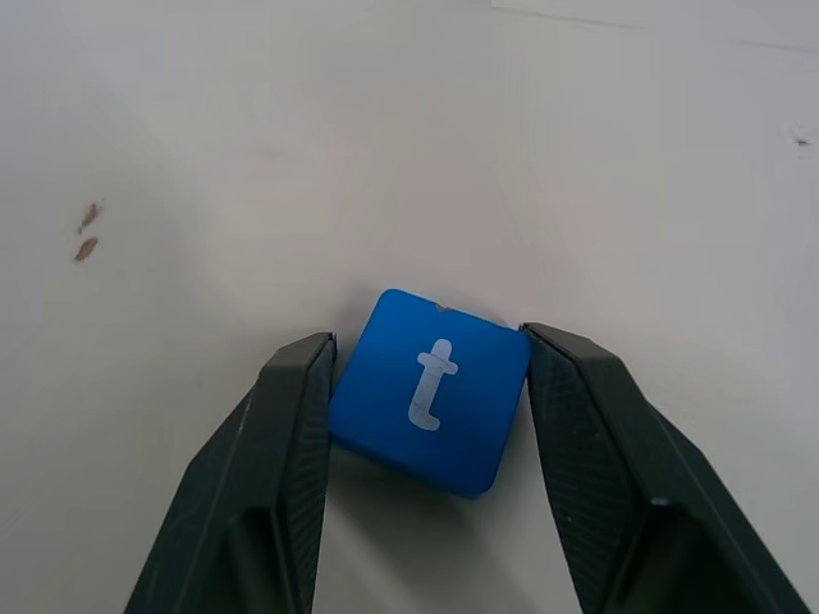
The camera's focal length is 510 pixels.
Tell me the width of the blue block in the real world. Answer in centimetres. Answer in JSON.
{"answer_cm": 3.2}
